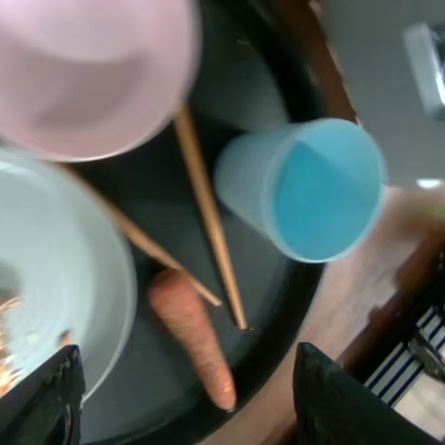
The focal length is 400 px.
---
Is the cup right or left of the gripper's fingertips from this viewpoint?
right
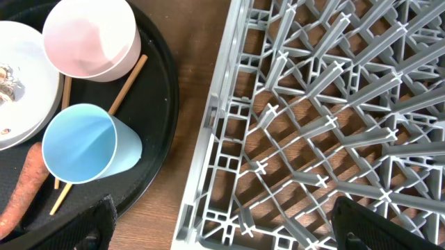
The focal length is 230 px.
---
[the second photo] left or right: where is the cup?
left
